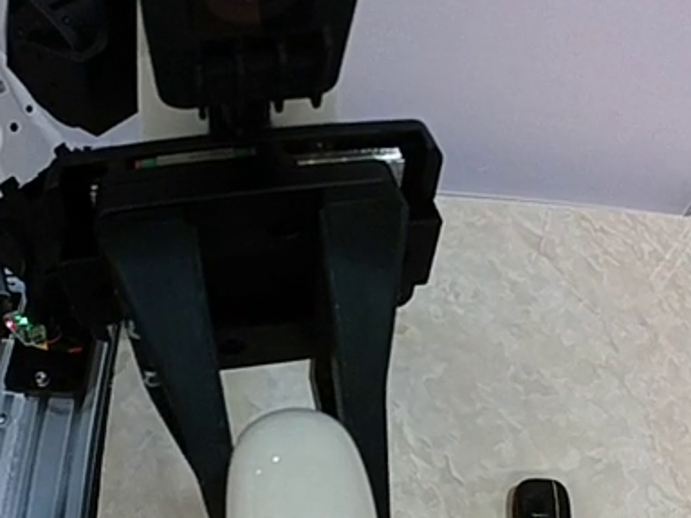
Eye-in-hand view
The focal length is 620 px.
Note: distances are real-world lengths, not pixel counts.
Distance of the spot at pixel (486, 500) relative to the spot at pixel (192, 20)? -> Approximately 42.4cm.
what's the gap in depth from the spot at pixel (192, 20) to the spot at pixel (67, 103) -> Approximately 13.9cm.
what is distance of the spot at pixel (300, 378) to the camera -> Approximately 48.4cm.
